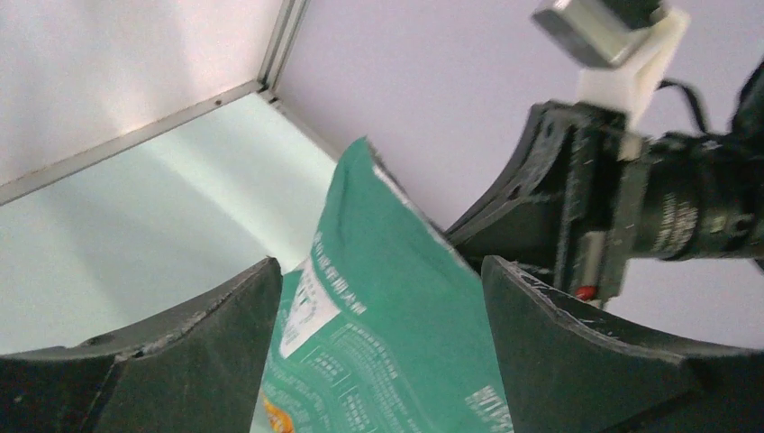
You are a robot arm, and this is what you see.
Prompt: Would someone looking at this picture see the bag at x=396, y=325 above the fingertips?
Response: No.

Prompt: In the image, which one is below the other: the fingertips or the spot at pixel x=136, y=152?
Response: The fingertips appear below the spot at pixel x=136, y=152 in the image.

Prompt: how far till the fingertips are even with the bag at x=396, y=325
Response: About 0.013 meters, forward only.

